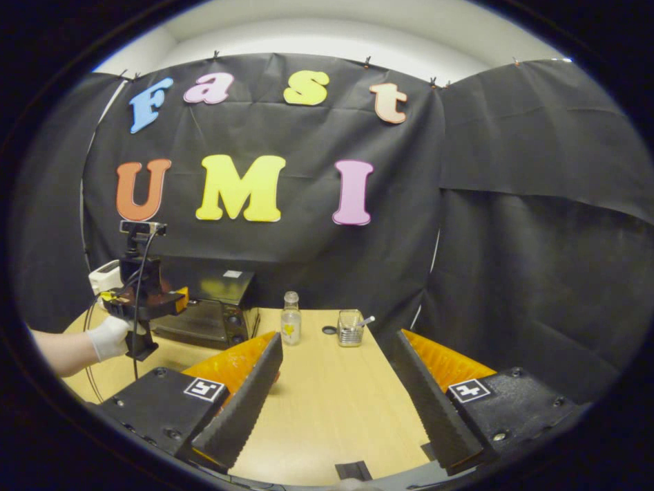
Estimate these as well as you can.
Prompt: Guess how far the small dark cap at (329, 330) is from the lens.
Response: 71.0 centimeters.

Prompt: Relative to the camera, is the wooden table at (335, 410) farther off than the oven at (217, 317)? Answer yes or no.
Response: No.

Prompt: please estimate depth for the spot at (226, 169)
Response: 79.0 centimeters.

Prompt: Camera-to-spot at (318, 219) range?
Response: 88.4 centimeters.

